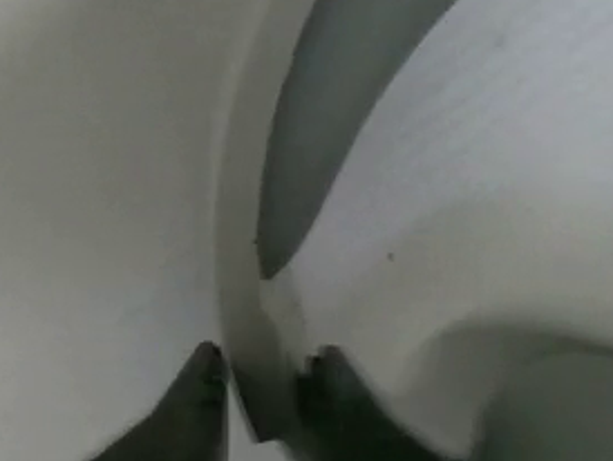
Could you tell me how far apart the point at x=45, y=142 and the point at x=399, y=446 really are, in cm?
=> 10.9 centimeters.
Could you tell me how far apart the point at x=312, y=269 and the point at x=25, y=39 really are, in cm?
=> 7.7 centimeters.
Could you tell me how far apart the point at x=356, y=124 and the point at x=184, y=81 really are, in cm?
=> 3.5 centimeters.
Depth-wise, which is further back, the point at x=399, y=446 or the point at x=500, y=303?
=> The point at x=500, y=303.
Work out how far the point at x=184, y=81 is from the camera's viewpoint. I need it in cm.
=> 17.1 centimeters.
whats closer to the camera the point at x=25, y=39 or the point at x=312, y=269
=> The point at x=25, y=39.
depth from camera for the point at x=356, y=124
I need it in cm.
=> 17.3 centimeters.
